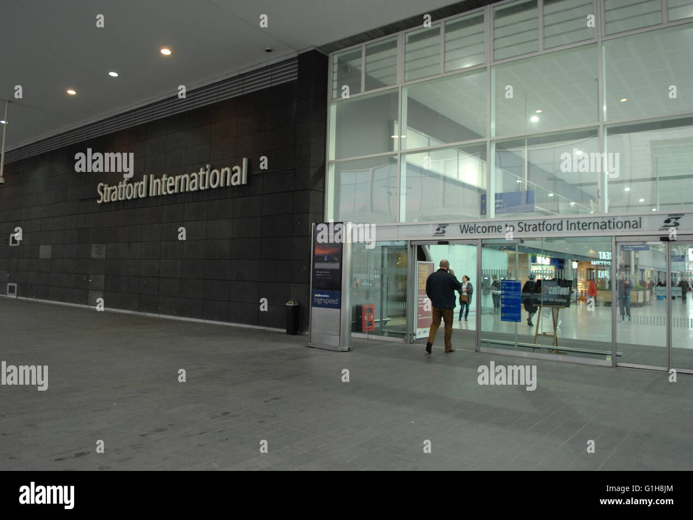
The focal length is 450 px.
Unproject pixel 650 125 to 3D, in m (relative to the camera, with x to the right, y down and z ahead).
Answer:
(5.17, -2.28, 7.75)

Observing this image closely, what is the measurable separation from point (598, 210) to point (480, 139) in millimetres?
2688

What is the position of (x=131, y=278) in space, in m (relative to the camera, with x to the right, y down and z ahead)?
(-7.20, 0.61, 15.25)

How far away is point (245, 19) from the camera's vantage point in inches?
394

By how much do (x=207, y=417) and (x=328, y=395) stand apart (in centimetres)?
152

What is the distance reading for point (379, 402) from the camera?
17.5ft

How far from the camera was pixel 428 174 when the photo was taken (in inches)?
396

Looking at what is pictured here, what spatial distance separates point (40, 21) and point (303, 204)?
7.28 meters

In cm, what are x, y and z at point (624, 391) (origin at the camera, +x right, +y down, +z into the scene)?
(369, 175, 604)

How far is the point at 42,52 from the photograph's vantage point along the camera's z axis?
11934 mm

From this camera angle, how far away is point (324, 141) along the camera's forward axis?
11539mm

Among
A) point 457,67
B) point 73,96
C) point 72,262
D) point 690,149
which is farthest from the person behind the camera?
point 72,262

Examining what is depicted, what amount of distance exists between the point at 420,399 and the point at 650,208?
5305mm

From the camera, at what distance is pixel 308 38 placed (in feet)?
35.5

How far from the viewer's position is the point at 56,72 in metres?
13.2

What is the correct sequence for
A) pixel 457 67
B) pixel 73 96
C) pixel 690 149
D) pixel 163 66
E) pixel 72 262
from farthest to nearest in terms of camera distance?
pixel 72 262 > pixel 73 96 > pixel 163 66 > pixel 457 67 > pixel 690 149

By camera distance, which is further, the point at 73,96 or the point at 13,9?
the point at 73,96

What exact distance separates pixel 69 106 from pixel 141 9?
830 centimetres

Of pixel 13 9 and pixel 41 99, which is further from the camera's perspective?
pixel 41 99

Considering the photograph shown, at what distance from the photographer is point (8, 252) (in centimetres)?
2151

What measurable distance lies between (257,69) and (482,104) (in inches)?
249

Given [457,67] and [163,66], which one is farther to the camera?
[163,66]

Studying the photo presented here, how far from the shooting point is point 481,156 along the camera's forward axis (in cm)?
942
